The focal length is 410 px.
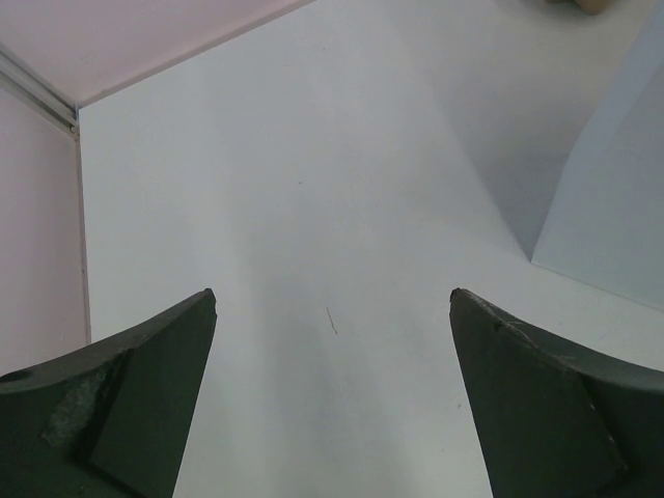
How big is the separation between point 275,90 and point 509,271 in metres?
0.320

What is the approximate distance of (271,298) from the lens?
379 mm

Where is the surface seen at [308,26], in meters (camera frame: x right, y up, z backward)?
(-0.033, 0.273, -0.486)

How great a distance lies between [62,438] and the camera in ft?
0.219

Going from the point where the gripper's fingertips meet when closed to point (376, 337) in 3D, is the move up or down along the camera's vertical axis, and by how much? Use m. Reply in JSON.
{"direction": "down", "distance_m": 0.055}

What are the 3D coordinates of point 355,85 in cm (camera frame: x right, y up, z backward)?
(2.1, 18.1, -44.0)

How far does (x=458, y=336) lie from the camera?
0.461ft

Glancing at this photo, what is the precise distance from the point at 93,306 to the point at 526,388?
0.449 meters

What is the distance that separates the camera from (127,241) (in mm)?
443

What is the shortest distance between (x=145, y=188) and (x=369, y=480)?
0.380 meters

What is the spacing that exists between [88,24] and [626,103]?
1.817ft

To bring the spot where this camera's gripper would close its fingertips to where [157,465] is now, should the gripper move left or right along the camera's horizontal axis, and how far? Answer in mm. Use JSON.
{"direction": "left", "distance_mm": 43}

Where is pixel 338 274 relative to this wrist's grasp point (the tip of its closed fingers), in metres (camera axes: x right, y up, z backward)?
(0.005, -0.003, -0.222)

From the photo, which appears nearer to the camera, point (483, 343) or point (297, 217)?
point (483, 343)

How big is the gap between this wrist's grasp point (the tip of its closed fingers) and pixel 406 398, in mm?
208

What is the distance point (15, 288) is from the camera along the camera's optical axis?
0.396 m

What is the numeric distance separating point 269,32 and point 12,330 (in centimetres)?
42.8

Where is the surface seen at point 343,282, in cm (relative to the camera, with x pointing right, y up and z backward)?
(0.8, -2.8, -36.8)

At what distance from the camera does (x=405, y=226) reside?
372 millimetres

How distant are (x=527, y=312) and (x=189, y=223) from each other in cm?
33.7

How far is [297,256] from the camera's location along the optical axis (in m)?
0.387

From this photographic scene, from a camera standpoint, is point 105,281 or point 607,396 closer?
point 607,396

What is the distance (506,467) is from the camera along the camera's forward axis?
0.102 m

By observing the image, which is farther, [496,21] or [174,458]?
[496,21]

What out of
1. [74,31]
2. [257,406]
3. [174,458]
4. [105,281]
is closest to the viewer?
[174,458]

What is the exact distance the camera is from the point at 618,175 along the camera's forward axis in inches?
7.92

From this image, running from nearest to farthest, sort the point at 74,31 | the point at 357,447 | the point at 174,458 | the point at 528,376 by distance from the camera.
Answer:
1. the point at 528,376
2. the point at 174,458
3. the point at 357,447
4. the point at 74,31
